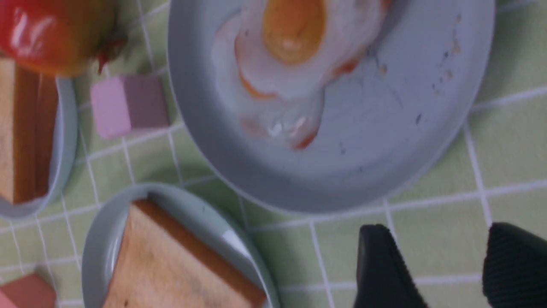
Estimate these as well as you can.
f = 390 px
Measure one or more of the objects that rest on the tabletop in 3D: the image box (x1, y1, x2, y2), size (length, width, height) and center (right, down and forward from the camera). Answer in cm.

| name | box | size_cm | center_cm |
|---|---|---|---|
| pink block | [91, 76, 169, 139] | [4.2, 3.9, 3.6] | [-9.9, -3.3, 28.5] |

